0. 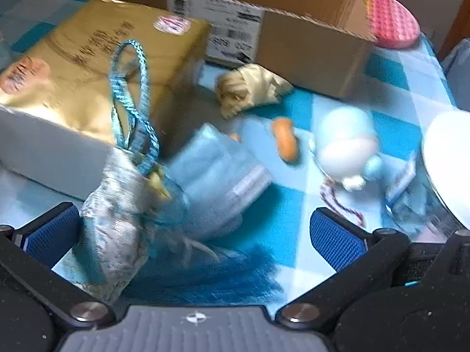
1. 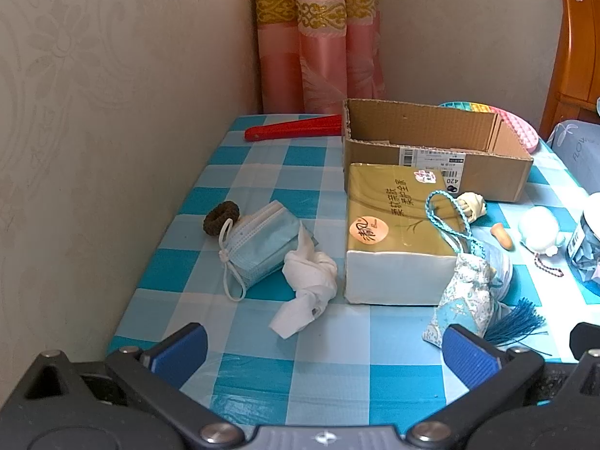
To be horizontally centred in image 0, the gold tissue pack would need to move right.
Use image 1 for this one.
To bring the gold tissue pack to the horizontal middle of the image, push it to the left.
